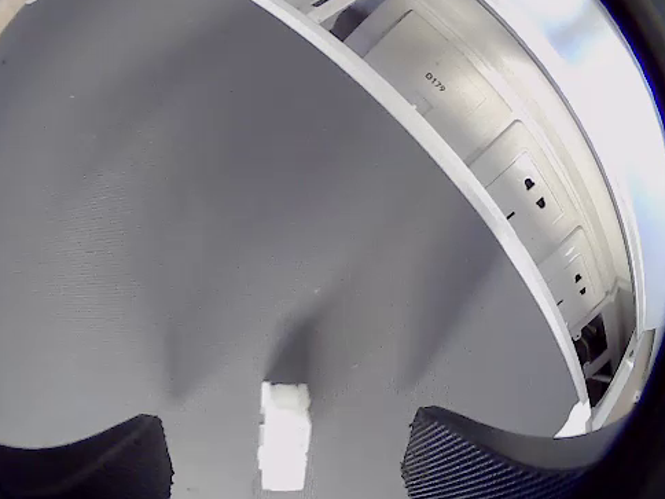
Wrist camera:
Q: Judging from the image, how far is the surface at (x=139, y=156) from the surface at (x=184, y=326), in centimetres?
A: 4.6cm
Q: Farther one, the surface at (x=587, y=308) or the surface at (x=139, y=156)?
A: the surface at (x=587, y=308)
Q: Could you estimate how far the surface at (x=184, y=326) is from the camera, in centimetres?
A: 9.2cm
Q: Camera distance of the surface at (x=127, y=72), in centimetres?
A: 8.7cm
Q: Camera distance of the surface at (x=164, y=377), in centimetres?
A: 9.1cm
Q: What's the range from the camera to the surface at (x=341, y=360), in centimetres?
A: 9.9cm
